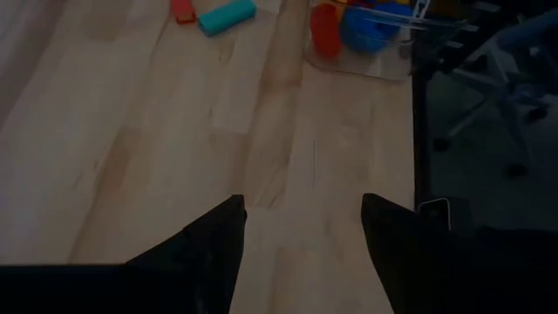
The surface at (47, 149) has a depth from the camera of 283 mm.
As for the surface at (501, 71) and the surface at (153, 201), the farther away is the surface at (501, 71).
A string stretched from the surface at (484, 167) to the surface at (153, 201) would measure 1477 mm.
From the surface at (93, 63) to the surface at (501, 71) it is 1427 mm.
